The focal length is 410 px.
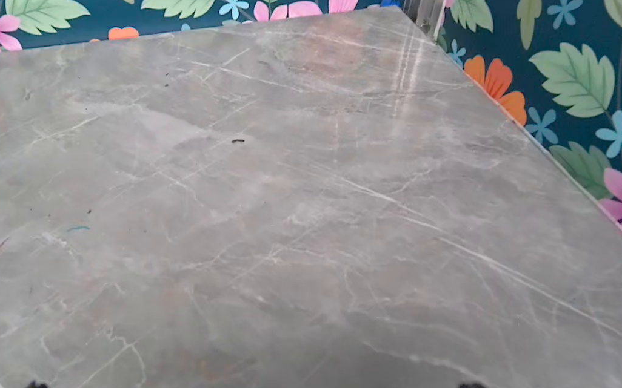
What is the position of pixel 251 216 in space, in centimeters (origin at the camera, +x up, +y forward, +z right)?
(-1.2, 24.8, -3.7)

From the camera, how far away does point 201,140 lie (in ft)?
0.95

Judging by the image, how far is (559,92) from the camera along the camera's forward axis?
36.5 cm

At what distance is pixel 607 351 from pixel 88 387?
0.24 meters

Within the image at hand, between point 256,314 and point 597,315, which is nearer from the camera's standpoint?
point 256,314

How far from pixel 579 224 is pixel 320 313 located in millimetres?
165

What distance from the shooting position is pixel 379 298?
0.22 m

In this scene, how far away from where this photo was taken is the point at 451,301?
0.22 meters

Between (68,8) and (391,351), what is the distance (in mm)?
419

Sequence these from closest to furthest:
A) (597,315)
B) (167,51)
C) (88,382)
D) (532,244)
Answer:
(88,382), (597,315), (532,244), (167,51)

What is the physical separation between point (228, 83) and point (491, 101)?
211mm

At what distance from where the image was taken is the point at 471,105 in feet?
1.11

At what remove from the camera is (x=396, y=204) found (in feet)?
0.87

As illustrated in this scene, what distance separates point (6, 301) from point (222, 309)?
11.5cm

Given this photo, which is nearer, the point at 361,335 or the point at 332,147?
the point at 361,335

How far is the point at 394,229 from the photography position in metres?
0.25

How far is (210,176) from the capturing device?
0.27m

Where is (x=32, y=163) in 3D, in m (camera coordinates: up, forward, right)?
(0.020, 0.261, -0.197)

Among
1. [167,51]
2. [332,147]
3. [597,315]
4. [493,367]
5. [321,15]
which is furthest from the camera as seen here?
[321,15]

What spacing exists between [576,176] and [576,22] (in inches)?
4.45

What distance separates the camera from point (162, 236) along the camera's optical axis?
23.2 centimetres

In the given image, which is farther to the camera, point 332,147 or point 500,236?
point 332,147

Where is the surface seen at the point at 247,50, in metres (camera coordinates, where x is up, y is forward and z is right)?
(0.129, 0.379, -0.062)
